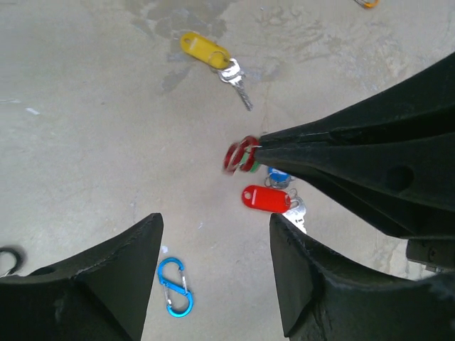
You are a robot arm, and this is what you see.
(1) distance from camera to the yellow-tagged key at <197, 46> in mm? Answer in a sentence.
Solution: From the lens, the yellow-tagged key at <197, 46> is about 255 millimeters away.
(2) the red tag at <267, 199>, width
Report lengths in mm. Answer in a sentence.
Solution: The red tag at <267, 199> measures 21 millimeters across.
(3) Okay, and how long is the yellow-tagged key at <197, 46> in mm? Answer in a sentence.
Solution: A ruler laid along the yellow-tagged key at <197, 46> would read about 50 millimeters.
(4) how long is the red tag at <267, 199>
Report lengths in mm. Answer in a sentence.
Solution: Taking its longest dimension, the red tag at <267, 199> measures about 48 millimeters.
